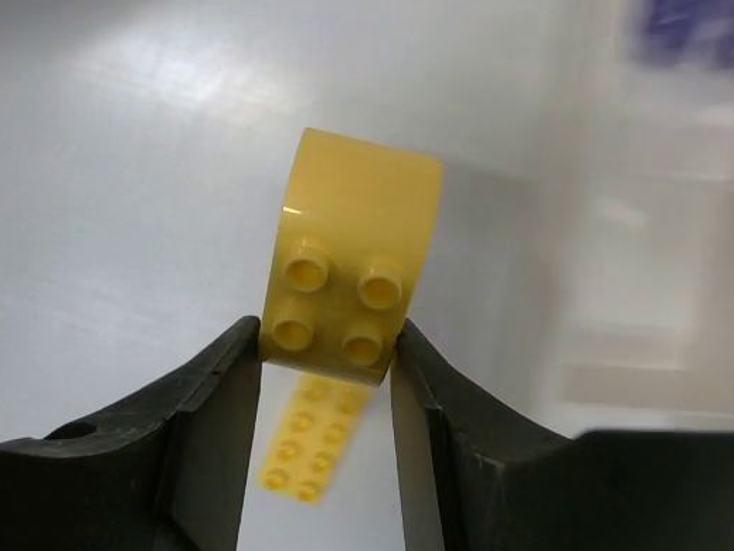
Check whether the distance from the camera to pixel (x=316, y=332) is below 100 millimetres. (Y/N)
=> N
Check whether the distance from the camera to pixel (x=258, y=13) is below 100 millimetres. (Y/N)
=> N
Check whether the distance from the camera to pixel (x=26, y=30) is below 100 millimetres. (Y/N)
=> N
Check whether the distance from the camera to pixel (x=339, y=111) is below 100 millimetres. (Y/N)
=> N
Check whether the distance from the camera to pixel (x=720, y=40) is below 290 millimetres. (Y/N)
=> Y
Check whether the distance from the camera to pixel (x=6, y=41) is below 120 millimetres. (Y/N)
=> N
